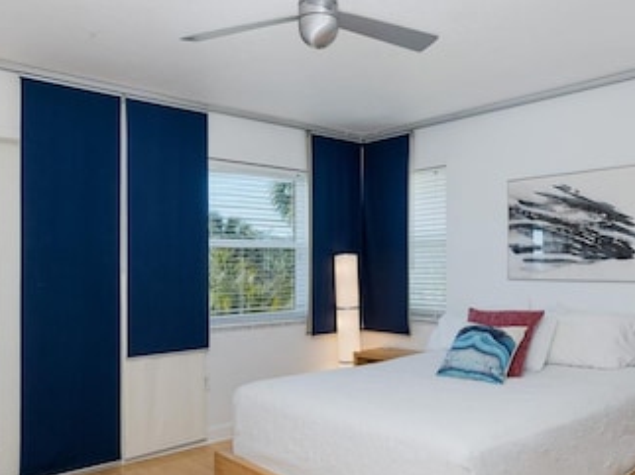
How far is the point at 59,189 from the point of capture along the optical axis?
366 centimetres

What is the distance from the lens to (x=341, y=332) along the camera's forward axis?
493 centimetres

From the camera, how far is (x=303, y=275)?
4.98 metres

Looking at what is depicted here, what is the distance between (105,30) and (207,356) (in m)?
2.33

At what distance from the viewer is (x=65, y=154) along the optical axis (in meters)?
3.71

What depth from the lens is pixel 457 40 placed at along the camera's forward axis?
10.2ft

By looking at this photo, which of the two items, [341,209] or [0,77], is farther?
[341,209]

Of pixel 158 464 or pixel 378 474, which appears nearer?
pixel 378 474

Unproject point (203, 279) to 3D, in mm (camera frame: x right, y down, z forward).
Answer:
(-827, 318, 4261)

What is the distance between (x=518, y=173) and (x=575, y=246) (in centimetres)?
68

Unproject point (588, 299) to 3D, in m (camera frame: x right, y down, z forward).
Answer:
(1.78, 0.41, 3.72)

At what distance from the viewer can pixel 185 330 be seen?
13.7ft

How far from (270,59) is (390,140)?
1.89 m

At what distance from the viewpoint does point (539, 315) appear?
3455mm

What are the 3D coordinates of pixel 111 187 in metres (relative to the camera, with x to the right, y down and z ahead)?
(-1.34, -0.32, 3.87)

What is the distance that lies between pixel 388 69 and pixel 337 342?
2.49 metres

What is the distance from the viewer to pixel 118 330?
3.88 m

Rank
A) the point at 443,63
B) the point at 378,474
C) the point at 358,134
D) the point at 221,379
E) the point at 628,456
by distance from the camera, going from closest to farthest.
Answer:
the point at 378,474 < the point at 628,456 < the point at 443,63 < the point at 221,379 < the point at 358,134

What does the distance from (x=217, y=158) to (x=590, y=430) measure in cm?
315

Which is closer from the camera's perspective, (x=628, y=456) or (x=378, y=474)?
(x=378, y=474)

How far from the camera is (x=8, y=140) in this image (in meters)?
3.54

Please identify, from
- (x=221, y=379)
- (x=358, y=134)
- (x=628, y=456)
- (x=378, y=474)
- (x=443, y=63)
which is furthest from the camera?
(x=358, y=134)

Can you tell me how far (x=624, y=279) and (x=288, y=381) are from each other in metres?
2.20
